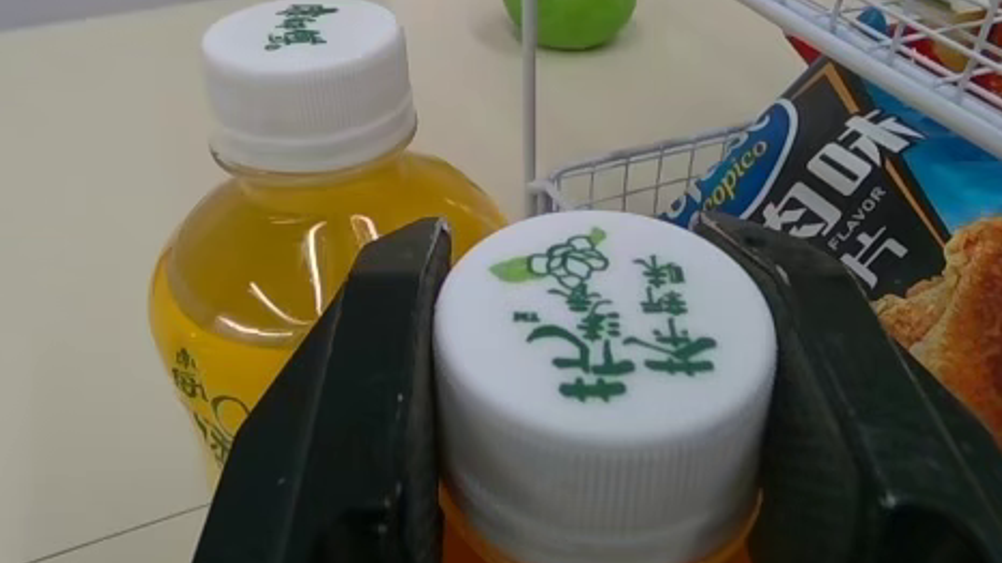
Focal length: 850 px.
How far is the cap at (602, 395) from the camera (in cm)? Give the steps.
Real size ≈ 2.7 cm
Edges: (439, 395), (768, 395)
Apparent size = 768 - 439 = 329 px
Depth = focal length × real size / apparent size = 850 × 2.7 / 329 = 7.0 cm
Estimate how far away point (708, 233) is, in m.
0.096
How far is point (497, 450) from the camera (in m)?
0.066
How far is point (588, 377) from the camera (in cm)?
6.8
